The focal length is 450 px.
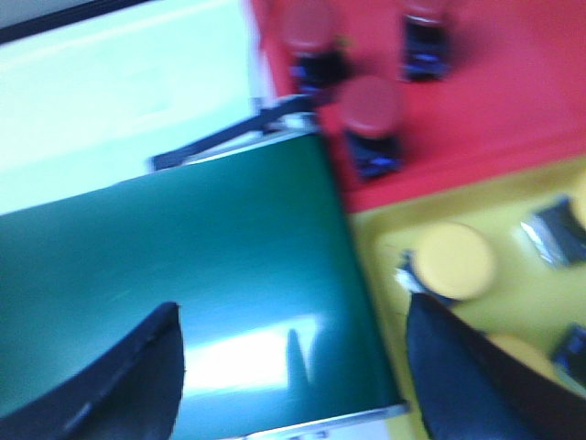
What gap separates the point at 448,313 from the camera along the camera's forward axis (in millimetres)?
99

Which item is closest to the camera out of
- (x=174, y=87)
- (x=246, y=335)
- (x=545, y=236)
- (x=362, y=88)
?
(x=246, y=335)

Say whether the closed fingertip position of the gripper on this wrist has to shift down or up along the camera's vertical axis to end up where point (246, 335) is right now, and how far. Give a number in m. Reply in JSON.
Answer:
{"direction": "down", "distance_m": 0.034}

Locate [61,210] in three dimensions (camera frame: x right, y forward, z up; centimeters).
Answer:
(-13.4, 26.8, -0.1)

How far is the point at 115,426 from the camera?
0.074 metres

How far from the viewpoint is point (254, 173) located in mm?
261

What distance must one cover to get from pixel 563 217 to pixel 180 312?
0.722ft

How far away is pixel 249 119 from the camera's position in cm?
27.9

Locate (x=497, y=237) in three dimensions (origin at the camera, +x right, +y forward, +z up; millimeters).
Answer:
(138, 302, -19)

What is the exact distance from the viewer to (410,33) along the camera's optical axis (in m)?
0.302

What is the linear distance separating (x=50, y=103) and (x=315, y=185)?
0.260 meters

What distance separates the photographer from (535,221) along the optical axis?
0.283 meters

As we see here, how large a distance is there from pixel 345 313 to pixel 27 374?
0.174 meters

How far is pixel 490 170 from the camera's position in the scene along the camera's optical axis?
28.4 centimetres

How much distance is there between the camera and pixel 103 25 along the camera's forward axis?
396 millimetres

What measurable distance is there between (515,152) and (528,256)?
0.069 m

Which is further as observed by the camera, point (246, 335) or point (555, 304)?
point (555, 304)

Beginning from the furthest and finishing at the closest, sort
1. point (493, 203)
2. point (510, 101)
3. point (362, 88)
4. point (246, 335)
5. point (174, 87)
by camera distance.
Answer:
1. point (174, 87)
2. point (510, 101)
3. point (493, 203)
4. point (362, 88)
5. point (246, 335)

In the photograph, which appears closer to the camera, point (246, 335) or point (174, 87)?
point (246, 335)

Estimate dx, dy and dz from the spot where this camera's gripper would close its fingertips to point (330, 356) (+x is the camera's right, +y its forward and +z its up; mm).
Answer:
(17, 112, -42)

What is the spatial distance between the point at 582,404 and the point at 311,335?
0.566ft

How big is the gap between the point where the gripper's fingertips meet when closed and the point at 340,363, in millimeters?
121

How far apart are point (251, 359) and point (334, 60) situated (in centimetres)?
19.3

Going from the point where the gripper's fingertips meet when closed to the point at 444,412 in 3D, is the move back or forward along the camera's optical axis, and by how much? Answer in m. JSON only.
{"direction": "back", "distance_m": 0.024}

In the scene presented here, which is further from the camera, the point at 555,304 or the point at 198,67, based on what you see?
the point at 198,67

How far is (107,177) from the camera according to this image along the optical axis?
355 mm

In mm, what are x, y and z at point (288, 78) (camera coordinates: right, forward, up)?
(-1, 324, 94)
